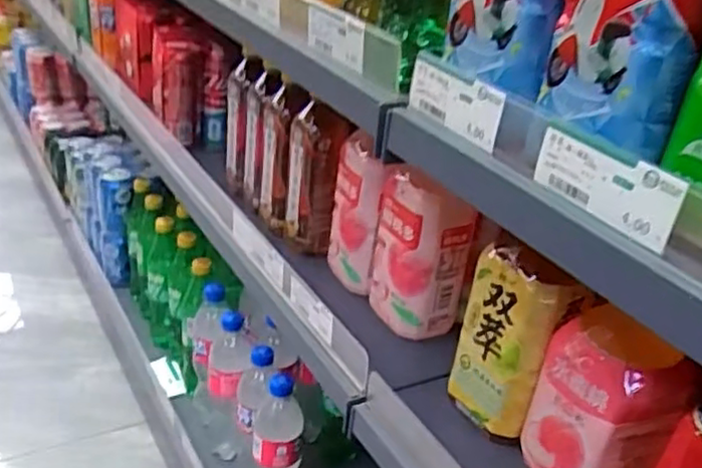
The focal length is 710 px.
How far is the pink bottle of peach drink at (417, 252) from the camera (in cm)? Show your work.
Edges: (433, 179), (400, 337)
True span ≈ 16.5 cm
Span in pixels = √((433 − 400)² + (337 − 179)²) = 161 px
Distance = focal length × true span ÷ span in pixels = 710 × 16.5 ÷ 161 = 72.8 cm
